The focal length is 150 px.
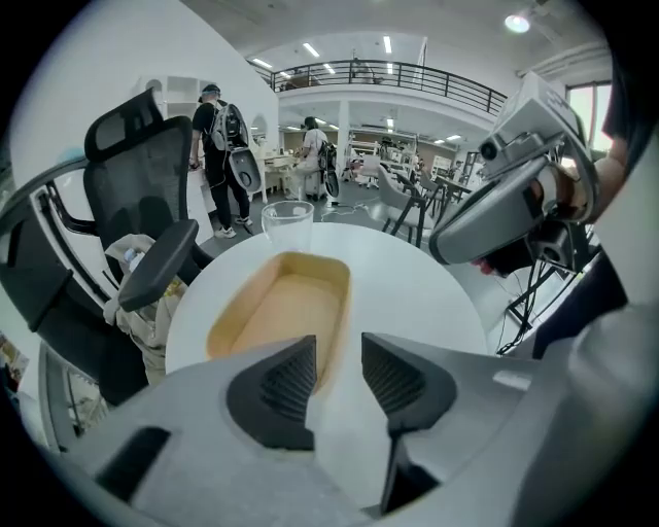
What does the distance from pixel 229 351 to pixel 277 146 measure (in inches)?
155.98

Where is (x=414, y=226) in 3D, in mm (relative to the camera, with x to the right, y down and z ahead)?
(621, -277, 1092)

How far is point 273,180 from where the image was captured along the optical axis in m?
2.804

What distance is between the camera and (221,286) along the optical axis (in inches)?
9.18

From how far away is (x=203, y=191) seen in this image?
4.620ft

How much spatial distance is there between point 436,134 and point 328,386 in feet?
20.053

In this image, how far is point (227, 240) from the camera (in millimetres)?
1557

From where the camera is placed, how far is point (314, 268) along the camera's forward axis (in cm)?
23.0

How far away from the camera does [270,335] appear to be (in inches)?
6.73

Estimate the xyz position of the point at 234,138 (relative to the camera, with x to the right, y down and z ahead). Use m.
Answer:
(-0.948, -1.204, 1.108)

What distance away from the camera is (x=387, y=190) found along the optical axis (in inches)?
40.79

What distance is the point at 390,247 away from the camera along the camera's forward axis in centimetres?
35.6

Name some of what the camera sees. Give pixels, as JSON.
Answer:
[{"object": "black mesh office chair", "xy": [144, 185]}, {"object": "railed mezzanine", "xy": [412, 78]}]

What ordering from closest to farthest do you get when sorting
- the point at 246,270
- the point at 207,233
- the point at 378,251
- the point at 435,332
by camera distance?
1. the point at 435,332
2. the point at 246,270
3. the point at 378,251
4. the point at 207,233

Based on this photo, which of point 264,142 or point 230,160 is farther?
point 264,142

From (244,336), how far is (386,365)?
0.163 m

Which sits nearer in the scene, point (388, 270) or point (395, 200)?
point (388, 270)

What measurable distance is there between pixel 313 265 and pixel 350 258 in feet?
0.356
